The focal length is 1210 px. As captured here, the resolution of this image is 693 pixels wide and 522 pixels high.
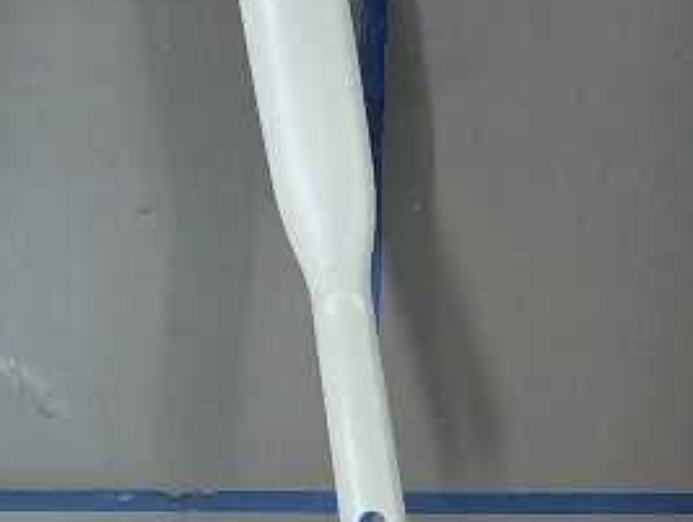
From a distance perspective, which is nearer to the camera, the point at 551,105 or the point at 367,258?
the point at 367,258

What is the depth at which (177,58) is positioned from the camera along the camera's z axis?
1.577ft

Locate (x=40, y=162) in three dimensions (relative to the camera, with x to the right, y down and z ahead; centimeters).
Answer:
(-12.6, -4.0, 49.0)

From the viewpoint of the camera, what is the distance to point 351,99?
44.1 cm

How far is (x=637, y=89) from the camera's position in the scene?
1.603 feet

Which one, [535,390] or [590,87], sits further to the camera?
[535,390]

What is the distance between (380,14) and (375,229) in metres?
0.09

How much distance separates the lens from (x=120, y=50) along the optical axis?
47.9 cm

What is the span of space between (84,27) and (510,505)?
27.3cm

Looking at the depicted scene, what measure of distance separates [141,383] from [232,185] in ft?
0.31

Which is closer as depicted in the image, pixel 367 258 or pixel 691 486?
pixel 367 258

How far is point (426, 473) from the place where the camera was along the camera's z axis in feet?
1.75

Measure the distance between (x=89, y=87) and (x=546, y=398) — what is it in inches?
9.15

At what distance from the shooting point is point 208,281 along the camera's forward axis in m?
0.51

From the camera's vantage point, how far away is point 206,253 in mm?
503

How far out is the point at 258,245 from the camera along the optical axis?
503 mm

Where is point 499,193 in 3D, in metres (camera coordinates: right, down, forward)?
(0.063, -0.028, 0.499)

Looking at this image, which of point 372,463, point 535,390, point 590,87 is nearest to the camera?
point 372,463

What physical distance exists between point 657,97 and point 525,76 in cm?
5.4

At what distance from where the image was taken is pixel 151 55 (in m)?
0.48

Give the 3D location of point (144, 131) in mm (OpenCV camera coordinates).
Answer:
(-83, -53, 488)

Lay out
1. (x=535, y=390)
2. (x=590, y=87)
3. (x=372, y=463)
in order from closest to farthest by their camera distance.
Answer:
(x=372, y=463) → (x=590, y=87) → (x=535, y=390)

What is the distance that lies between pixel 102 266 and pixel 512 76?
0.19 meters
